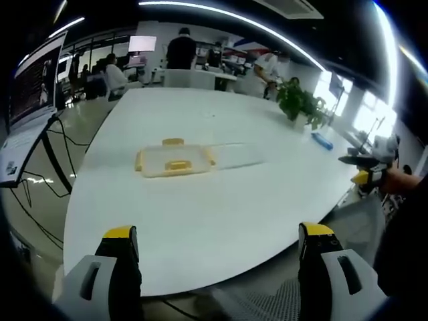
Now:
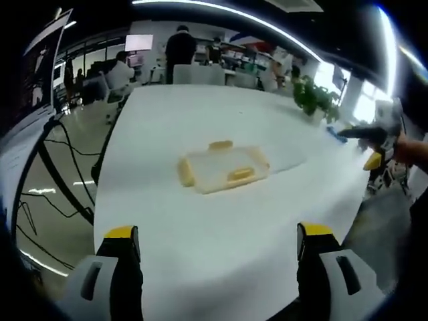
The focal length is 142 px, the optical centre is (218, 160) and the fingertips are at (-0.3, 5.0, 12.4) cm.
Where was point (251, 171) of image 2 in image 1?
[188, 164]
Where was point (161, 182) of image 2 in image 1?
[120, 166]
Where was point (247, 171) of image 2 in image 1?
[182, 163]
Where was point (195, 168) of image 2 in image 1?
[145, 158]
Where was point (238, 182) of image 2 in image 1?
[175, 172]
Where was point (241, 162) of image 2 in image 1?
[185, 156]
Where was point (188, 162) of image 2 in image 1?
[142, 153]
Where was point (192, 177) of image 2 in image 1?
[140, 164]
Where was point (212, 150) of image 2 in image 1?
[166, 145]
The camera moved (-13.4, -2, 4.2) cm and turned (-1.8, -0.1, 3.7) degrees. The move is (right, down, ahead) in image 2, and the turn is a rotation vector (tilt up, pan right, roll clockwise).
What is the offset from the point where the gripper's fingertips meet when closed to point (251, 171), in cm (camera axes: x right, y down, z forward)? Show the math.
Match in image 1: (188, 164)
Lens distortion: small
Corrected for the turn = (188, 164) rotated by (1.8, 0.1, -3.7) degrees = (188, 161)
Disparity in x = 188 - 251 = -63 px
Pixels from centre = 188 - 218 = -30 px
Depth = (focal length * move right - pixels from centre * move ahead) / disparity = (142 * (-13.4) - (-30) * 4.2) / (-63) = (-1902.8 - (-126)) / (-63) = -1776.8 / (-63) = 28.2 cm
Right of the camera: about 6.8 cm
Down from the camera: about 2.2 cm
From the fingertips = (right, down, depth) - fingertips = (6.8, 2.2, 28.2) - (-0.3, 5.0, 12.4) = (7.1, -2.8, 15.8) cm
Would the fingertips close on that exact spot? no
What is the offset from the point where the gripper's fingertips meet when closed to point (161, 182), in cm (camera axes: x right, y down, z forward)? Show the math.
Match in image 1: (120, 166)
Lens distortion: too large to triangulate
Estimated depth: about 25.5 cm
Right of the camera: about -10.9 cm
Down from the camera: about 4.1 cm
From the fingertips = (right, down, depth) - fingertips = (-10.9, 4.1, 25.5) - (-0.3, 5.0, 12.4) = (-10.6, -0.9, 13.1) cm
Would the fingertips close on that exact spot? no
